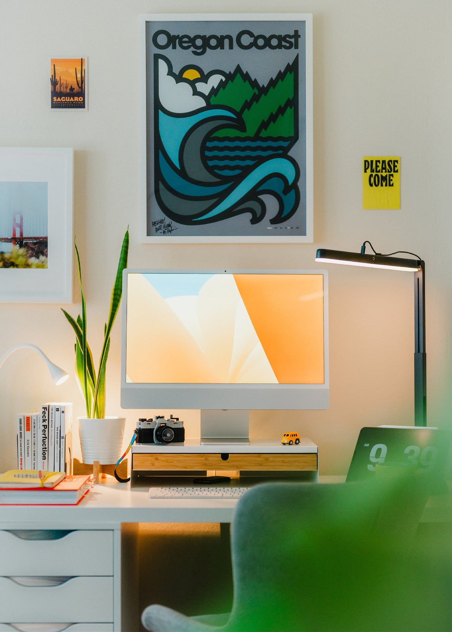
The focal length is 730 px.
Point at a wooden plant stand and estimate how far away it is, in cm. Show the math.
Position in the image: (100, 469)
Endpoints: (73, 468), (126, 470)
Apparent size = sqrt((126 - 73)**2 + (470 - 468)**2) = 53 px
Real size ~ 15.4 cm
Depth = focal length * real size / apparent size = 730 * 15.4 / 53 = 212.1 cm
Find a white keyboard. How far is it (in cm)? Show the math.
Position in the image: (197, 491)
Endpoints: (149, 493), (250, 488)
Apparent size = sqrt((250 - 149)**2 + (493 - 488)**2) = 101 px
Real size ~ 26.4 cm
Depth = focal length * real size / apparent size = 730 * 26.4 / 101 = 190.8 cm
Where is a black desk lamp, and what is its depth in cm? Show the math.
Position in the image: (419, 306)
Endpoints: (367, 241), (425, 424)
Apparent size = sqrt((425 - 367)**2 + (424 - 241)**2) = 192 px
Real size ~ 56.2 cm
Depth = focal length * real size / apparent size = 730 * 56.2 / 192 = 213.7 cm
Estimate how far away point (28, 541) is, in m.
1.779
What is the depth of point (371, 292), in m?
2.327
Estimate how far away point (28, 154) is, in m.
2.304
